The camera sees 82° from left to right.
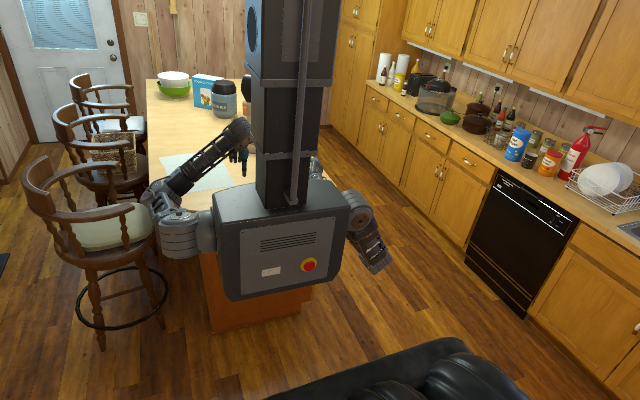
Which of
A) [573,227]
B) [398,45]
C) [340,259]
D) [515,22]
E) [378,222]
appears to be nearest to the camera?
[340,259]

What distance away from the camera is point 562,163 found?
2544 millimetres

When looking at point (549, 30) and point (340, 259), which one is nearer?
point (340, 259)

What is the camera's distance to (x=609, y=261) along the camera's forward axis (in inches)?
75.72

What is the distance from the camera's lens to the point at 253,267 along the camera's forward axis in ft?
3.09

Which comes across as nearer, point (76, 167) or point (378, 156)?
point (76, 167)

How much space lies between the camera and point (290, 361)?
2088mm

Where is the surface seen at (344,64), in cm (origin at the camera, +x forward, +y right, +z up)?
(440.2, 29.0, 160.7)

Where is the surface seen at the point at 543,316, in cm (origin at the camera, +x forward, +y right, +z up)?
(232.6, 140.0, -73.0)

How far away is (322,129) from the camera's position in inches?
199.17

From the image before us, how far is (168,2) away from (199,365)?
3.38m

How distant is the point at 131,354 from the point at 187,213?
1.50 metres

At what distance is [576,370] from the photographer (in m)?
2.23

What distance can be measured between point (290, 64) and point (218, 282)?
1523mm

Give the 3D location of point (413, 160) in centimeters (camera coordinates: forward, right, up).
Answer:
(337.9, 85.1, 36.0)

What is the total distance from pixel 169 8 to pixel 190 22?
228 millimetres

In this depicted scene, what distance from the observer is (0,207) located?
296.7 cm

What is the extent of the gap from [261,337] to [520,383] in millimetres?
1511

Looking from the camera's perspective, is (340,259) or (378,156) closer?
(340,259)

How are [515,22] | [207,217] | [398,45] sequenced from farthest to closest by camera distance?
[398,45]
[515,22]
[207,217]

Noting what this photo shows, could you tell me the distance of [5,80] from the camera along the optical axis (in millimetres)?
3448

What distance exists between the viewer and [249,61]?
778mm

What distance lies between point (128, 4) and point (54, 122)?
2.14 meters
